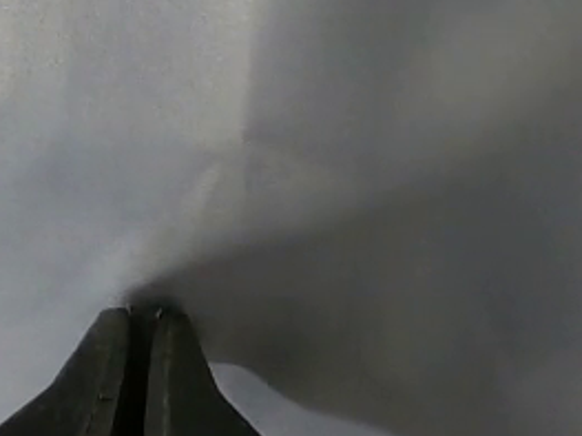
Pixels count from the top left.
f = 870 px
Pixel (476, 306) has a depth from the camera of 126 mm.
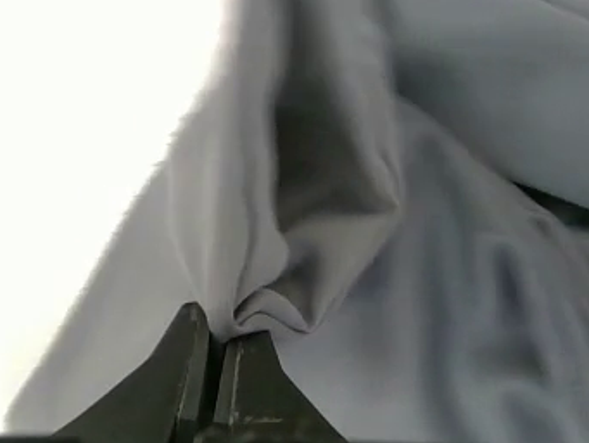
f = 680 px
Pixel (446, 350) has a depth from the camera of 220 mm.
